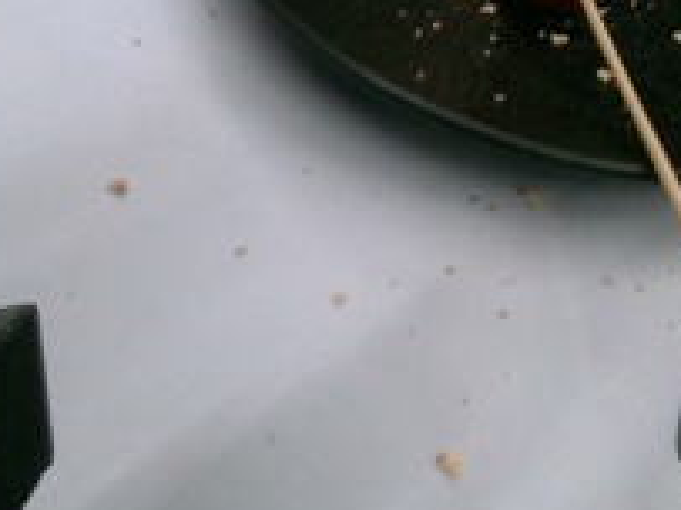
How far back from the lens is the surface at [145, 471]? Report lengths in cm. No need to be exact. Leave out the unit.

13

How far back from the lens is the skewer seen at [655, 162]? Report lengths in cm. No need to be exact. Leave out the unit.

16

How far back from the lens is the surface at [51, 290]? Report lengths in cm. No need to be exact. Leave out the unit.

15

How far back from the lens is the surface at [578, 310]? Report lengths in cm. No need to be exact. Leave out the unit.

17

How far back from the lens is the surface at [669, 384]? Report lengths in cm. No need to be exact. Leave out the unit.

16

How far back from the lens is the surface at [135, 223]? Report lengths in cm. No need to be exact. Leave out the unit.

16

